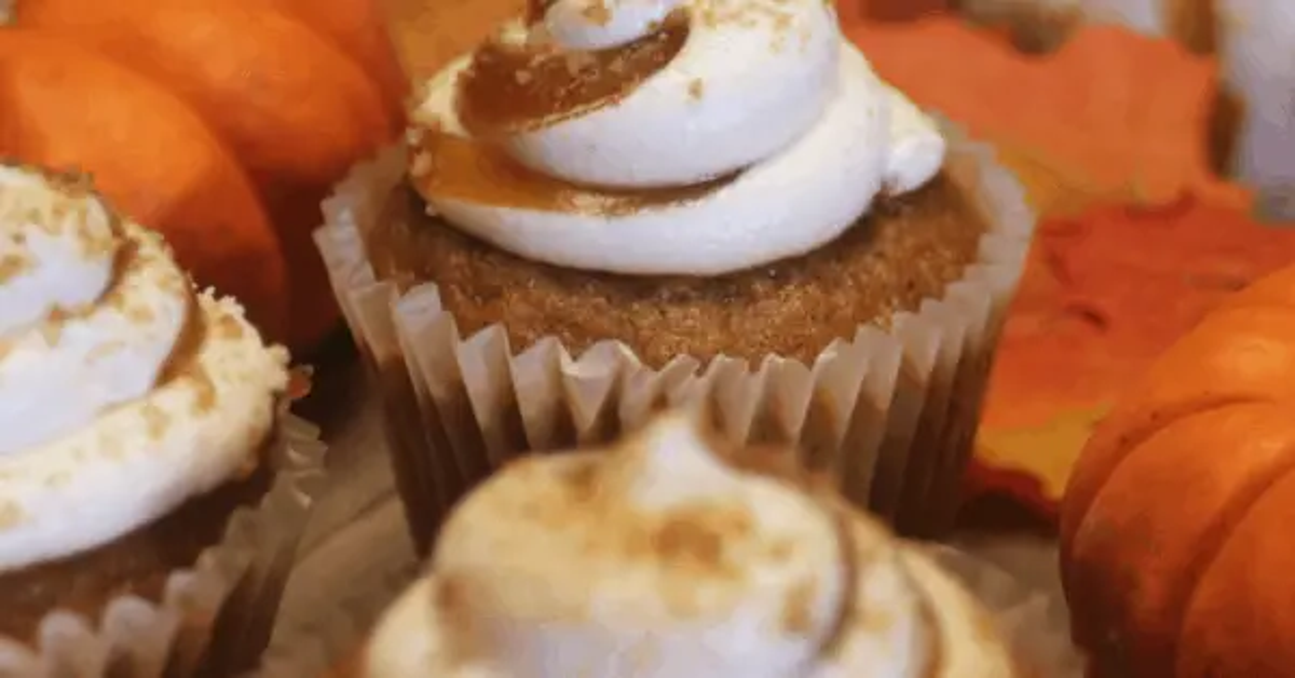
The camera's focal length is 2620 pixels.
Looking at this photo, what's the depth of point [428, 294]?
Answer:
10.1 inches.
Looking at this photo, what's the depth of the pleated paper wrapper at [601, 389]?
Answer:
9.9 inches.
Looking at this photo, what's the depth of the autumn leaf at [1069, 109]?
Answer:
13.9 inches.
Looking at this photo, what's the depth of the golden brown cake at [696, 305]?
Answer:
9.9 inches.
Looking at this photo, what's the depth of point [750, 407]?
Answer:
9.9 inches.
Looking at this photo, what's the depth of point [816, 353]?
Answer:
10.0 inches.
